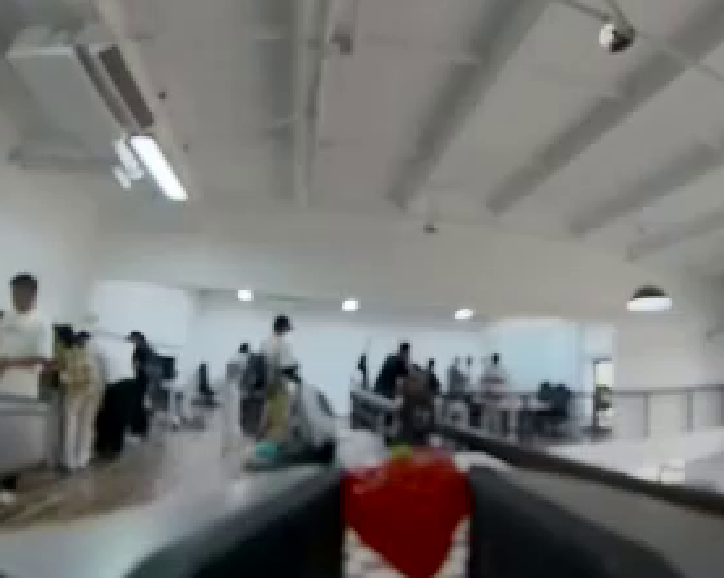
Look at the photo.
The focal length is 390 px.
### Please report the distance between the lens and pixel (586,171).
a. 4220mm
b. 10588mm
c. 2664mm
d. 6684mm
a.

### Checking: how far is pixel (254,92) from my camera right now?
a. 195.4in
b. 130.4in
b.

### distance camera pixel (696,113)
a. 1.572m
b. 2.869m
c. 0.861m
b.

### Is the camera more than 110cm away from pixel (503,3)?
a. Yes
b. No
a.

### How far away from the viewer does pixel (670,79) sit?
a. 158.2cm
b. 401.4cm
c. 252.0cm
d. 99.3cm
c.

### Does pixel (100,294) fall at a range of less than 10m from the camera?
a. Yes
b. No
a.

